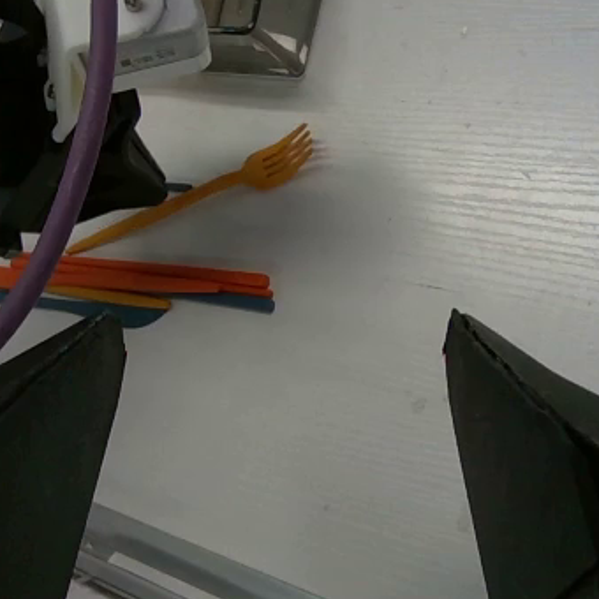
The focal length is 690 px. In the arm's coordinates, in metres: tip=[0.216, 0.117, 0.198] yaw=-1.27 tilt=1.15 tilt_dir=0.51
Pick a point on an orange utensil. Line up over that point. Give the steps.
Orange utensil: at (279, 162)
Spot straight below the gripper: (467, 370)
Offset right in the image: about -0.095 m
Offset up in the image: about 0.111 m
Image right, in the arm's axes = (cos(yaw), sin(yaw)) = (cos(-1.27), sin(-1.27)) = (0.296, -0.955)
Image up, in the arm's axes = (-sin(yaw), cos(yaw)) = (0.955, 0.296)
Move = offset right * image right + offset up * image up = -0.095 * (0.296, -0.955) + 0.111 * (0.955, 0.296) = (0.078, 0.124) m
New position = tip + move = (0.216, 0.117) + (0.078, 0.124) = (0.294, 0.241) m
Distance to move = sqrt(0.078^2 + 0.124^2) = 0.146 m
Lined up to begin with (within 0.02 m)? 0.146 >= 0.02, so no
